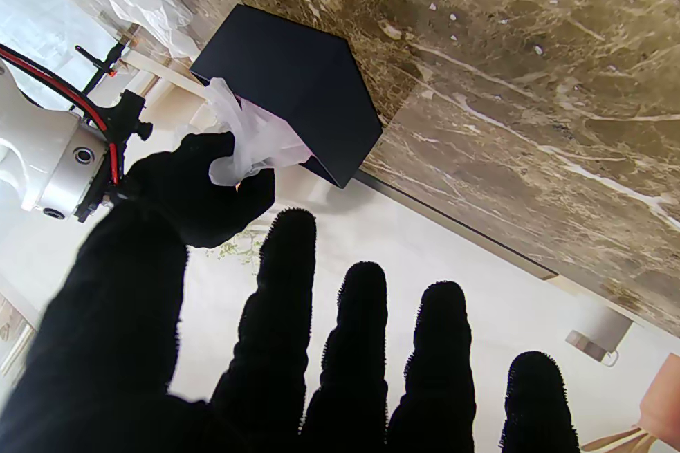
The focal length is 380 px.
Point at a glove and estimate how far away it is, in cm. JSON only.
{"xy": [207, 209], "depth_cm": 33.3}
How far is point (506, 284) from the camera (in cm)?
55.4
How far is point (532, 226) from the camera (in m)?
0.38
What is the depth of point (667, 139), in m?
0.18
